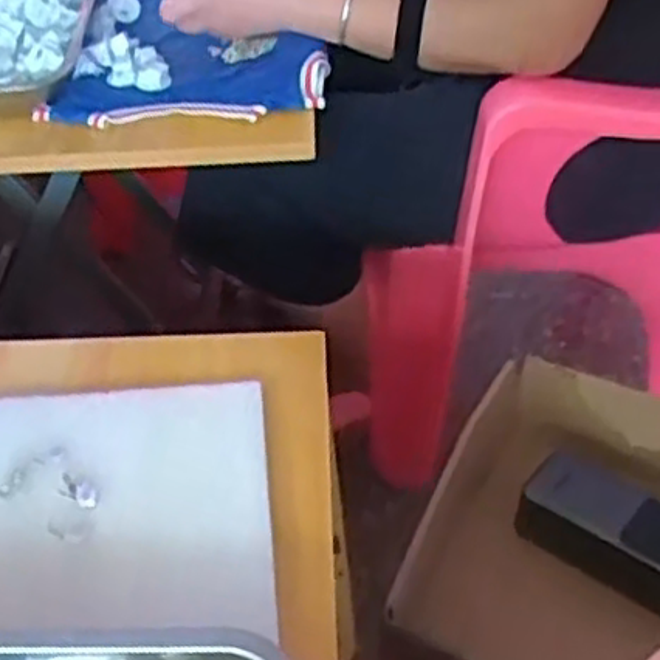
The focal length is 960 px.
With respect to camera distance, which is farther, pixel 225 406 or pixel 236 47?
pixel 236 47

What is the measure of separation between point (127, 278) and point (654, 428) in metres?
0.929

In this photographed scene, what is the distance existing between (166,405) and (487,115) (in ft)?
1.499

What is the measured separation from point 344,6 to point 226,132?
5.74 inches

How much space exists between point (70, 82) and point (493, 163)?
0.402m

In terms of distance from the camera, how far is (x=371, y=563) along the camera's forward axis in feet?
3.925

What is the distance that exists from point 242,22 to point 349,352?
17.54 inches

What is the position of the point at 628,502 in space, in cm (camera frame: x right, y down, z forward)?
(22.3, 13.2, 75.8)

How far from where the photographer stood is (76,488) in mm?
536

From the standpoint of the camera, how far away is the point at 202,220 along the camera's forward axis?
101.4cm

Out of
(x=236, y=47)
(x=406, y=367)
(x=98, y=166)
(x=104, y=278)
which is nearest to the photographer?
(x=98, y=166)

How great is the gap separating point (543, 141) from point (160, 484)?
0.530 meters

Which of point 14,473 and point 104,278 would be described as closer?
point 14,473

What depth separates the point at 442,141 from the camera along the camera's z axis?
1.050 meters

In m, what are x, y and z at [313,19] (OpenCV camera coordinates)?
(-0.018, -0.281, 0.905)

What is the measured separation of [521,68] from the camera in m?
0.908

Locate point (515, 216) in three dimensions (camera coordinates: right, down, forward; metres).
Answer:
(0.181, -0.111, 1.008)

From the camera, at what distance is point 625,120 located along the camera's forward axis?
34.91 inches

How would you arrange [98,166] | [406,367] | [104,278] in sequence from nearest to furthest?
[98,166]
[406,367]
[104,278]

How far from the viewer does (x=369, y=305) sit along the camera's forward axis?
116.6 centimetres

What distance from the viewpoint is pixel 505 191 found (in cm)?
97.4

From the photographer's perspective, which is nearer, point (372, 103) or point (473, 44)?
point (473, 44)

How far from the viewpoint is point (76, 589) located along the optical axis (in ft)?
1.610
